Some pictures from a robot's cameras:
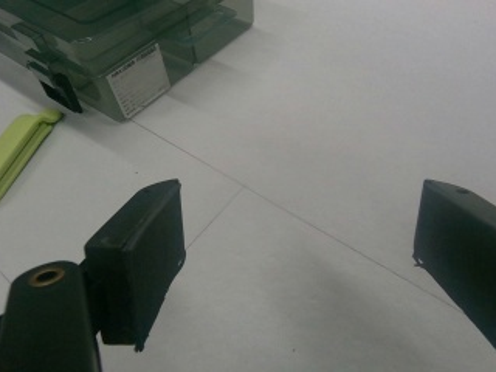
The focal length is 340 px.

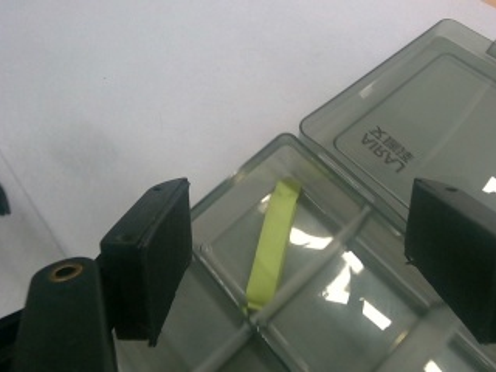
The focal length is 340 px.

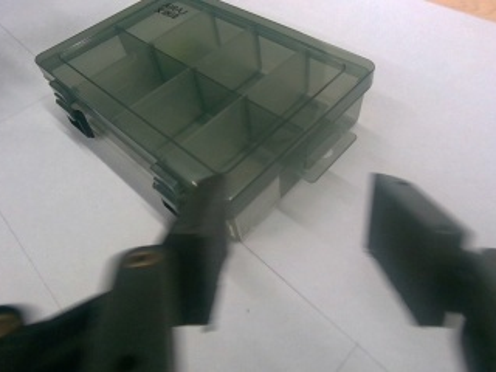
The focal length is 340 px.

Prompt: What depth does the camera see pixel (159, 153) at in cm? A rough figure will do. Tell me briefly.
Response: The camera's distance to pixel (159, 153) comes out to 18 centimeters.

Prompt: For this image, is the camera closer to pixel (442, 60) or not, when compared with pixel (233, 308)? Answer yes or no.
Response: No

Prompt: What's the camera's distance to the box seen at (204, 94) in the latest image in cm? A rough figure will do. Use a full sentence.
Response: The depth of the box seen at (204, 94) in the latest image is 24 centimeters.

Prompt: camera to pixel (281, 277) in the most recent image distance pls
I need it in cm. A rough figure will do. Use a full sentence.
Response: The depth at pixel (281, 277) in the most recent image is 18 centimeters.

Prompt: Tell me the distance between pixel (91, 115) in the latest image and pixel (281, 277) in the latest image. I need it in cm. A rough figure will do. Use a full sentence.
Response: The vector from pixel (91, 115) in the latest image to pixel (281, 277) in the latest image has a length of 16 centimeters.

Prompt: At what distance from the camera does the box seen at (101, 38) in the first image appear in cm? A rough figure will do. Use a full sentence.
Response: The box seen at (101, 38) in the first image appears at a camera distance of 16 centimeters.

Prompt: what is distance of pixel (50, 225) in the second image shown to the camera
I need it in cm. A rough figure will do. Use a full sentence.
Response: From the lens, pixel (50, 225) in the second image shown is about 19 centimeters away.

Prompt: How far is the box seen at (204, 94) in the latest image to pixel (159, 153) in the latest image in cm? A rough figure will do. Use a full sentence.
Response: Pixel (159, 153) in the latest image lies at a distance from the box seen at (204, 94) in the latest image of about 8 centimeters.

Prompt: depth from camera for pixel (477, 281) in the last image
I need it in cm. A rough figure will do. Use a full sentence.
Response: The range from the camera to pixel (477, 281) in the last image is 6 centimeters.

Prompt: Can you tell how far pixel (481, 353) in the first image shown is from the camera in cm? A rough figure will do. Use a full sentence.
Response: Pixel (481, 353) in the first image shown lies at roughly 11 centimeters from the camera.

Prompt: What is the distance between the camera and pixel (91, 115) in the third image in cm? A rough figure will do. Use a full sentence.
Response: The depth of pixel (91, 115) in the third image is 23 centimeters.

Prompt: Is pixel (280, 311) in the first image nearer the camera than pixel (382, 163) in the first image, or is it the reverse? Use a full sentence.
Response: Comparing how far pixel (280, 311) in the first image and pixel (382, 163) in the first image are from the camera, the nearer is pixel (280, 311) in the first image.

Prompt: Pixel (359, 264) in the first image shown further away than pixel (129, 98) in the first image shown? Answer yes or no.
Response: No

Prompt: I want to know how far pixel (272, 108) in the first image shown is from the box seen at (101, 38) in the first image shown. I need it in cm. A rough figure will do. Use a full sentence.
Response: The box seen at (101, 38) in the first image shown lies at a distance from pixel (272, 108) in the first image shown of about 9 centimeters.

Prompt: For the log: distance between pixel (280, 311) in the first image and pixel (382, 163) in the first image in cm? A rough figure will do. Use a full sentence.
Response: Pixel (280, 311) in the first image and pixel (382, 163) in the first image are 9 centimeters apart.

